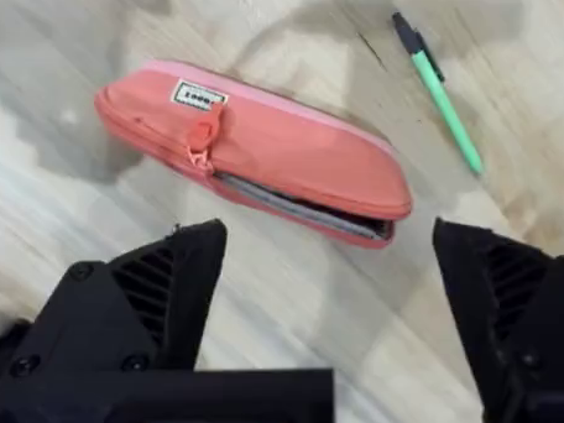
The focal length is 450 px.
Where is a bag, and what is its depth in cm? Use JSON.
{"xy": [285, 160], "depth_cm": 30.4}
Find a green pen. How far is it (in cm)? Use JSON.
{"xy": [411, 37], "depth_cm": 34.0}
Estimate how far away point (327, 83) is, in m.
0.359
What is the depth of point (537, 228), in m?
0.408
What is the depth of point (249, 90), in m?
0.342
